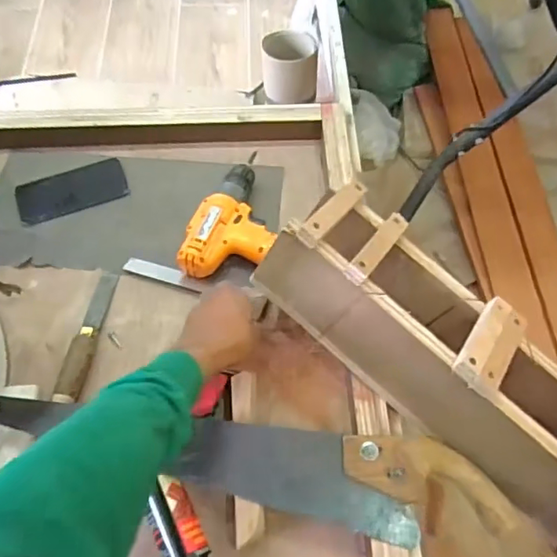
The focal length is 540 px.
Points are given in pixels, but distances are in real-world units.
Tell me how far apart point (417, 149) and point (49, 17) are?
1.074 metres

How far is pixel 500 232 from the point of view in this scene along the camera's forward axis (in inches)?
43.42

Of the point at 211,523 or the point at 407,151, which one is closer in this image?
the point at 211,523

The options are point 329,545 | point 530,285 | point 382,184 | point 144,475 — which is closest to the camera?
point 144,475

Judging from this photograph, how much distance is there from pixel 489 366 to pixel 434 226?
2.280 feet

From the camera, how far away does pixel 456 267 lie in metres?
1.120

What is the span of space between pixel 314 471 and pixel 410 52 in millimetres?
1071

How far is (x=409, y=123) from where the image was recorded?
128.7 centimetres

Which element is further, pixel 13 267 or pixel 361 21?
pixel 361 21

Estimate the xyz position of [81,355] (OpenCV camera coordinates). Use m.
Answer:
(-0.239, 0.094, 0.658)

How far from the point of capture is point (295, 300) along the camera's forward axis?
59.8 centimetres

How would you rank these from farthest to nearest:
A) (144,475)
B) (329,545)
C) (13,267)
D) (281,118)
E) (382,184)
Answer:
1. (382,184)
2. (281,118)
3. (13,267)
4. (329,545)
5. (144,475)

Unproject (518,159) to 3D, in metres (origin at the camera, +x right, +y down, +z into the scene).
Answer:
(0.497, -0.246, 1.121)

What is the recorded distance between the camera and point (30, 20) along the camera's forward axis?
1.489 m

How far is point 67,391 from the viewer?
0.635 meters

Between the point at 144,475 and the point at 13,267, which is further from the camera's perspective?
the point at 13,267

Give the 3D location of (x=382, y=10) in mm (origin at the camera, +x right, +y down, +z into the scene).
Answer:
(238, -613, 1240)

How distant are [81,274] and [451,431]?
50.9cm

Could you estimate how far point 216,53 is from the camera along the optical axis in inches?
57.06

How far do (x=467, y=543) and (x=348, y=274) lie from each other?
61.7cm

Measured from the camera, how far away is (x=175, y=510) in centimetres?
55.0

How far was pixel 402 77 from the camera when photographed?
4.322 feet

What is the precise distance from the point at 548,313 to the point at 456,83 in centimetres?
57.7
